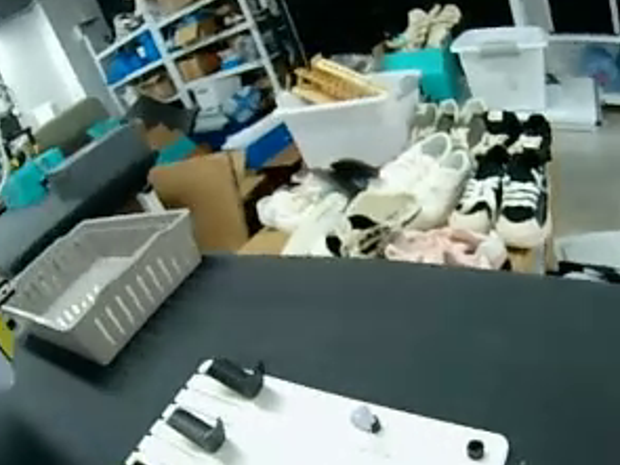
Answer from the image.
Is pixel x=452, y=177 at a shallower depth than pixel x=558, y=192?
yes

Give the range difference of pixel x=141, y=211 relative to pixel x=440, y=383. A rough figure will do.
Depth-wise, pixel x=141, y=211 exceeds pixel x=440, y=383 by 129 centimetres.

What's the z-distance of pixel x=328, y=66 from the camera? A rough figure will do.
The camera is separated from pixel x=328, y=66 by 140 centimetres.

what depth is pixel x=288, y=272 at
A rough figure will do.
From the viewpoint of this photo, pixel x=288, y=272 is 54 centimetres away.

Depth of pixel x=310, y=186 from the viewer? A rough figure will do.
From the viewpoint of this photo, pixel x=310, y=186 is 117 centimetres away.

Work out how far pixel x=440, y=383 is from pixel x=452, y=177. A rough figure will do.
Between pixel x=440, y=383 and pixel x=452, y=177, the distance is 74 centimetres.

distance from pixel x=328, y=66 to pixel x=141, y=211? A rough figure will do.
distance from pixel x=328, y=66 to pixel x=141, y=211 is roughly 86 centimetres

